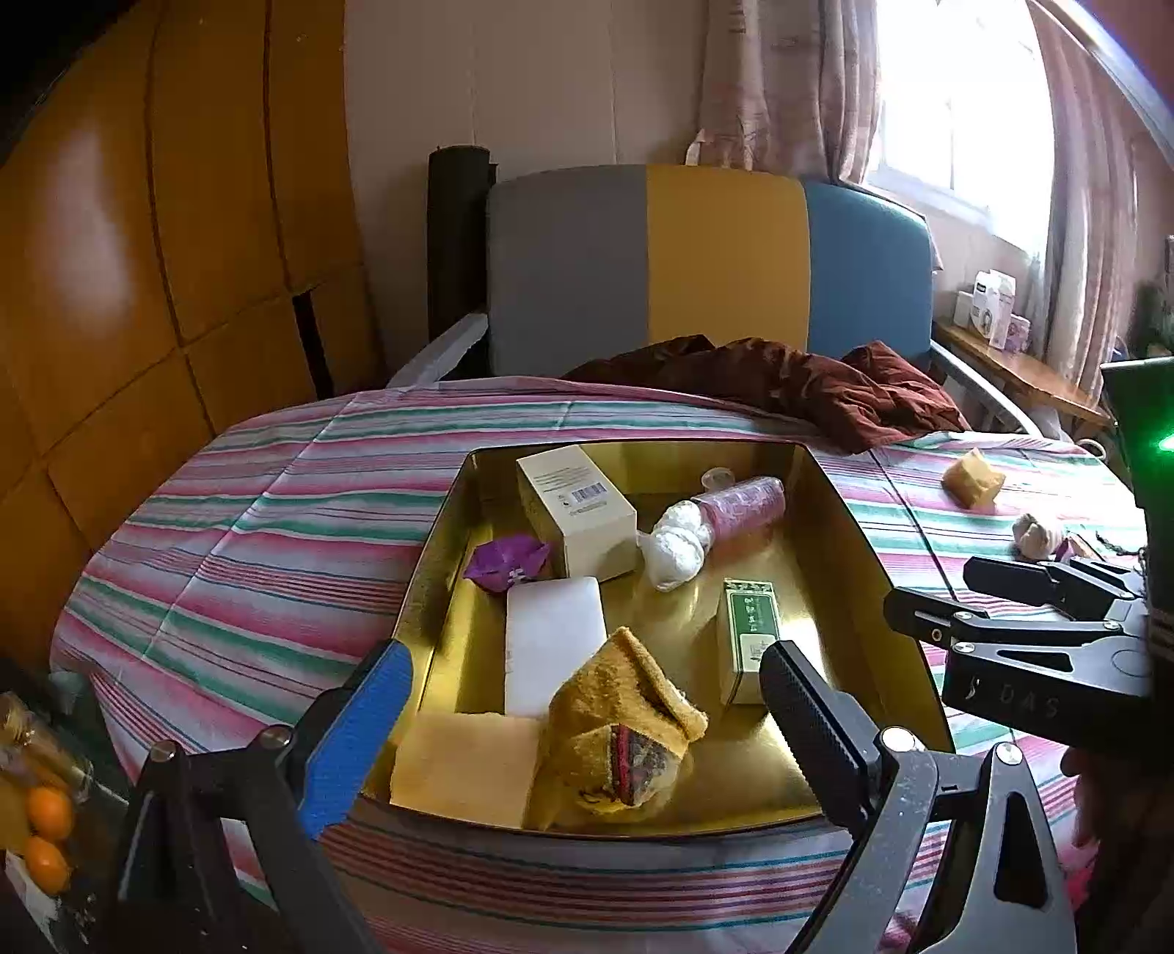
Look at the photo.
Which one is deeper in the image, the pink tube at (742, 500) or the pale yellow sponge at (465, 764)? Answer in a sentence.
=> Comparing how far the pale yellow sponge at (465, 764) and the pink tube at (742, 500) are from the camera, the farther is the pink tube.
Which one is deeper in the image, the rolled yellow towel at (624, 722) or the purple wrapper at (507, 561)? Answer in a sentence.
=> Comparing how far the purple wrapper at (507, 561) and the rolled yellow towel at (624, 722) are from the camera, the farther is the purple wrapper.
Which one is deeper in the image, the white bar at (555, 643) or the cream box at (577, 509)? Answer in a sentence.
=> Comparing how far the cream box at (577, 509) and the white bar at (555, 643) are from the camera, the farther is the cream box.
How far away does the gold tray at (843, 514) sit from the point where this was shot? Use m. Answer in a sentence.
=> The depth of the gold tray at (843, 514) is 0.274 m.
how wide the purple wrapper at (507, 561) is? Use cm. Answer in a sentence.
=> The real-world width of the purple wrapper at (507, 561) is close to 4.2 cm.
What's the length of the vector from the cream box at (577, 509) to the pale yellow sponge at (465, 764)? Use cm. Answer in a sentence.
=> A string stretched from the cream box at (577, 509) to the pale yellow sponge at (465, 764) would measure 16.9 cm.
